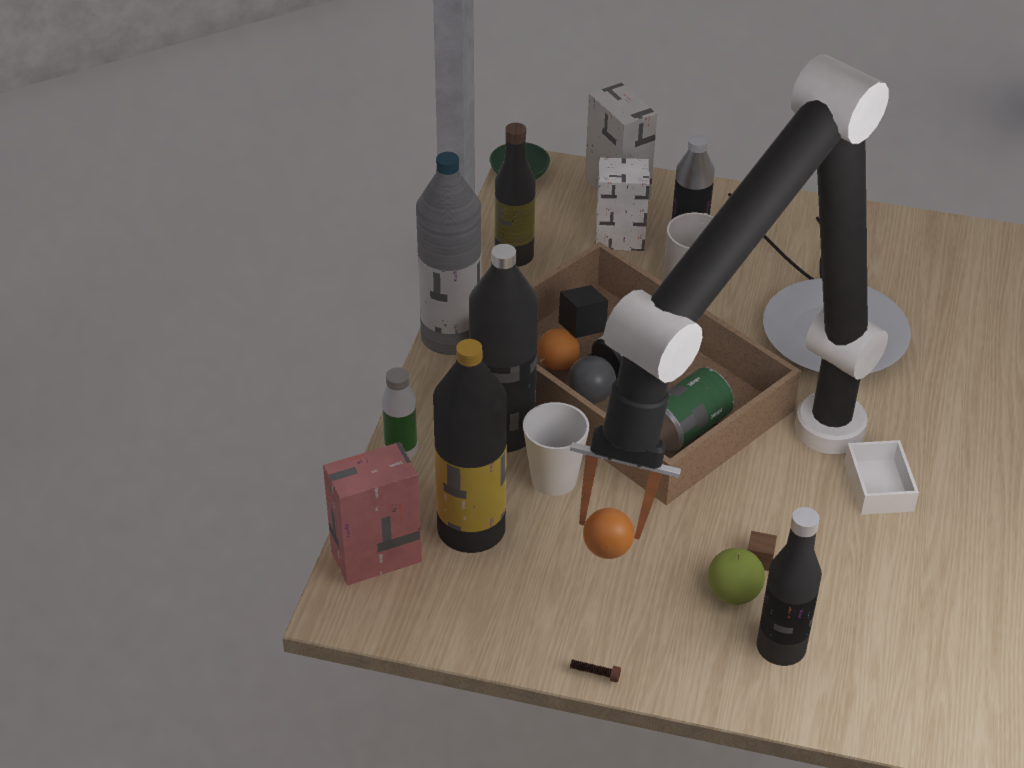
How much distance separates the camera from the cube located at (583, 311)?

~2.34 meters

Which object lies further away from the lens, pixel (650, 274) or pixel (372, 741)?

pixel (372, 741)

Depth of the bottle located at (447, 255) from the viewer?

~2.30 meters

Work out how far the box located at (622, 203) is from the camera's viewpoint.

~2.53 meters

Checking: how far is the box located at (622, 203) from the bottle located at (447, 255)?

~0.36 meters

